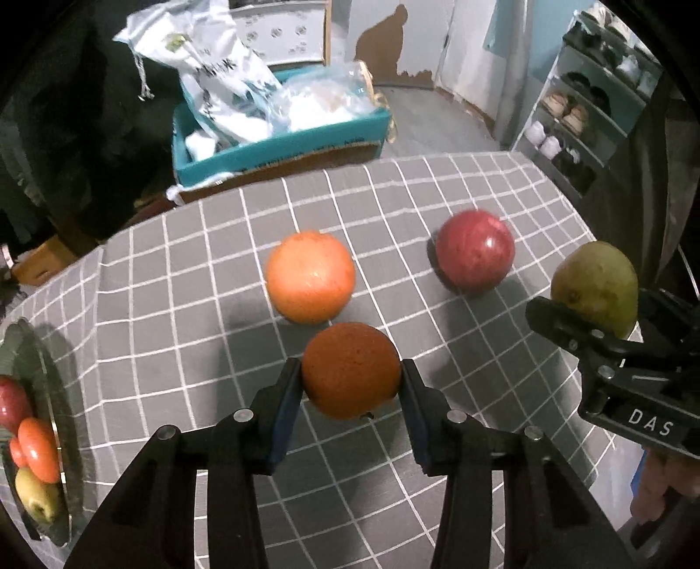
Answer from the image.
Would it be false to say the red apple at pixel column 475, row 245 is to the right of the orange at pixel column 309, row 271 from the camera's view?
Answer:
no
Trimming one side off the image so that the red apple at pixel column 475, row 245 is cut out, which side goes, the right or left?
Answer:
right
